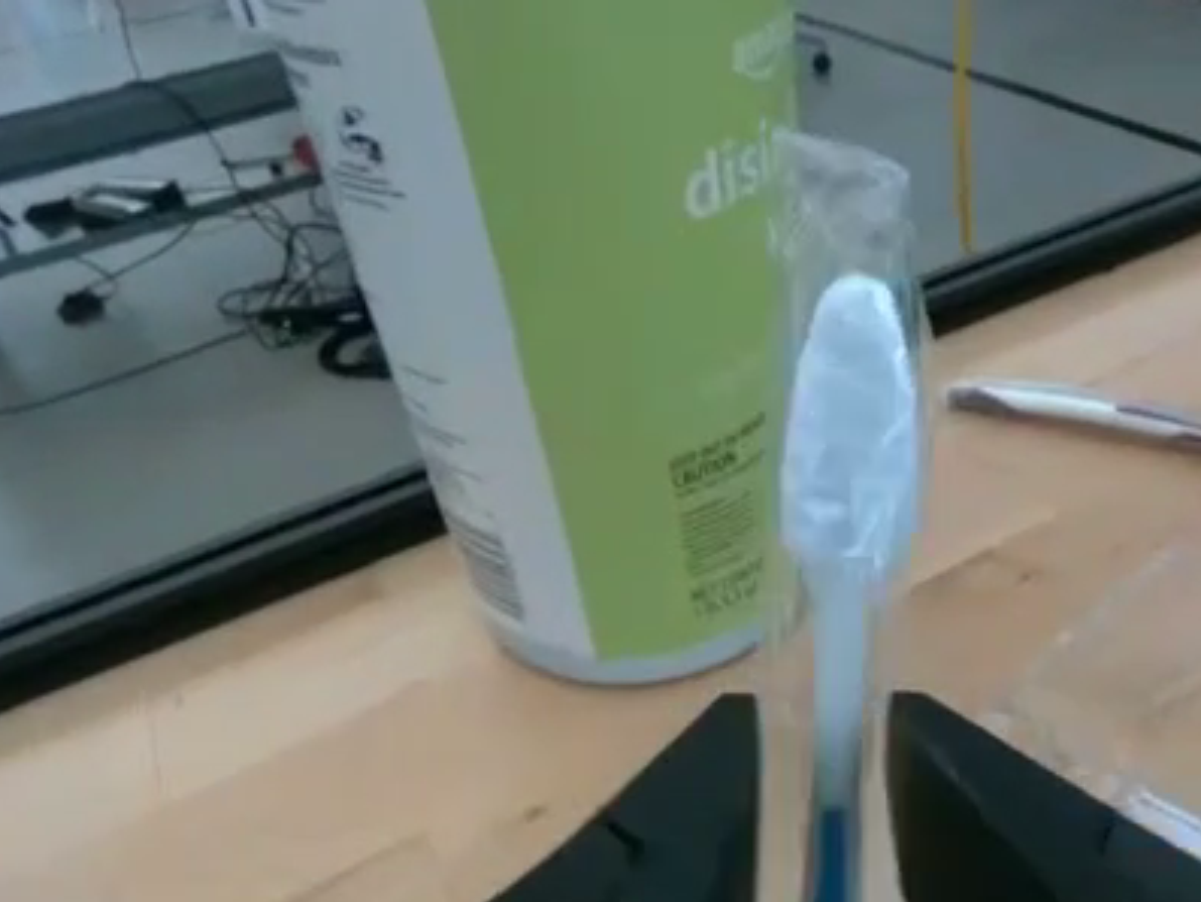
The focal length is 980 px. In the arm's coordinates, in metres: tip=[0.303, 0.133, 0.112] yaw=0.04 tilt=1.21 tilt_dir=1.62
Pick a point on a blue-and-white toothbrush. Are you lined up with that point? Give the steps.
Blue-and-white toothbrush: at (848, 519)
Spot straight below the gripper: (815, 725)
Gap right in the picture ≈ 0.003 m
Gap up in the picture ≈ 0.009 m
Picture right, in the arm's axes = (cos(yaw), sin(yaw)) = (cos(0.04), sin(0.04)) = (0.999, 0.040)
Picture up, in the arm's axes = (-sin(yaw), cos(yaw)) = (-0.040, 0.999)
Move = gap right × picture right + gap up × picture up = 0.003 × (0.999, 0.040) + 0.009 × (-0.040, 0.999) = (0.003, 0.009) m
New position = tip + move = (0.303, 0.133) + (0.003, 0.009) = (0.306, 0.142) m
Distance to move = √(0.003² + 0.009²) = 0.009 m
Lined up (within 0.02 m)? 0.009 < 0.02, so yes
